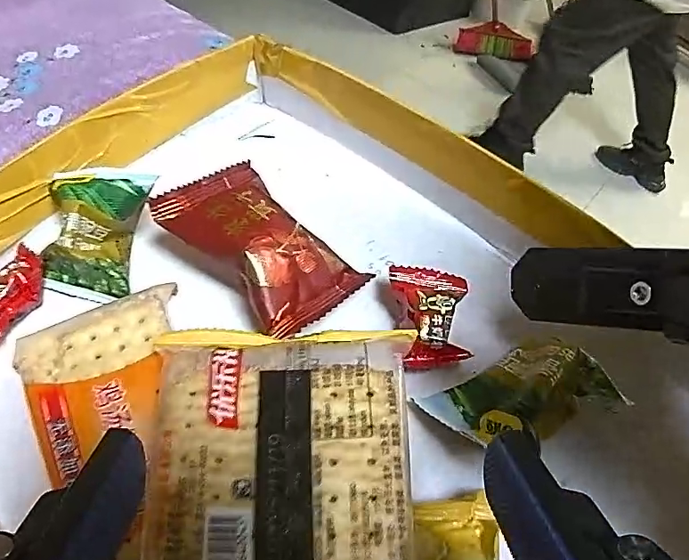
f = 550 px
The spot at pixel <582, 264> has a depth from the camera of 0.123 m.
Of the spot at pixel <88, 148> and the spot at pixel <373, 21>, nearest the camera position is the spot at pixel <88, 148>.
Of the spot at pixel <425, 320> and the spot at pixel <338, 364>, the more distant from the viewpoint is the spot at pixel <425, 320>.
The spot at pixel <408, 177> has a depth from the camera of 0.256 m.
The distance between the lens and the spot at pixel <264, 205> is 0.205 m.
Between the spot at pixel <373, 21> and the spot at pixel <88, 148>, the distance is 2.069 m.
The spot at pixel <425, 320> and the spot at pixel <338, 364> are 0.052 m apart.
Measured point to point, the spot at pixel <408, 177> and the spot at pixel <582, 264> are 0.142 m apart.
